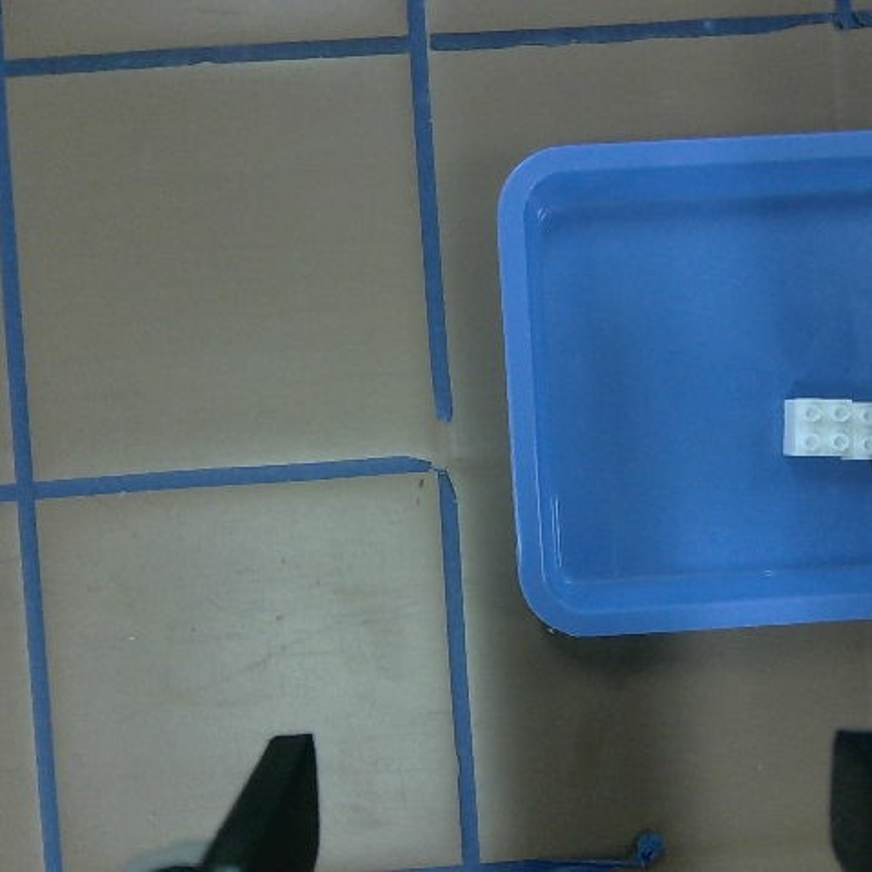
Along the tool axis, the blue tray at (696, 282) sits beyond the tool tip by 34.6 centimetres.
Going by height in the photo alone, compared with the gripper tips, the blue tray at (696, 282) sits higher.
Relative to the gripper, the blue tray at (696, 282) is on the right.
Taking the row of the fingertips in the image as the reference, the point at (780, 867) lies below it.
